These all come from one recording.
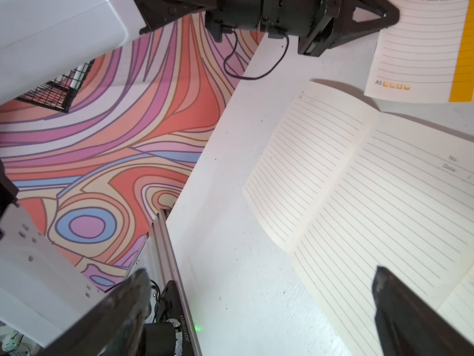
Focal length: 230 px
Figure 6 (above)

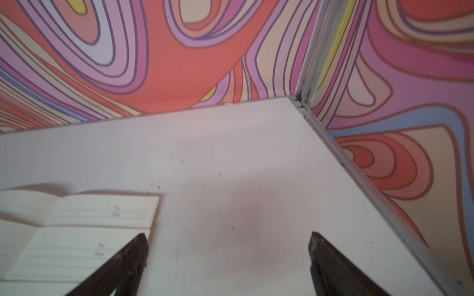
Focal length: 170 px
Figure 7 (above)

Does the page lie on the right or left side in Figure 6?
right
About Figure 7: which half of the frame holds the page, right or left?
left
